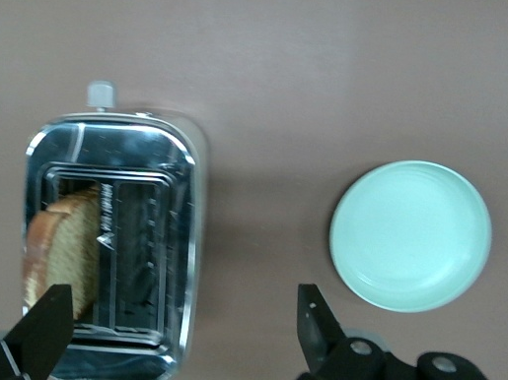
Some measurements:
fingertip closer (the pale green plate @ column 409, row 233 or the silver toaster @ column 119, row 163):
silver toaster
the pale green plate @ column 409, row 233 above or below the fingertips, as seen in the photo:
above
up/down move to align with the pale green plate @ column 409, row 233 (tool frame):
down 0.081 m
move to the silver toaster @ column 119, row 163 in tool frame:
left 0.066 m, up 0.035 m and forward 0.161 m
